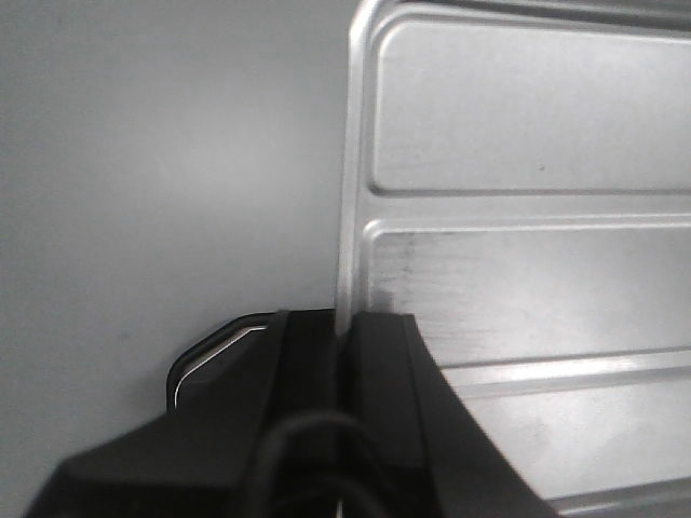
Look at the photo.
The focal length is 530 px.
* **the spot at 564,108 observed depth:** 14 cm.
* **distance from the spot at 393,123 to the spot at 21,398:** 112 cm.
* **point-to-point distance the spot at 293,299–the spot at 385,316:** 94 cm.
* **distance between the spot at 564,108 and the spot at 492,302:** 6 cm.
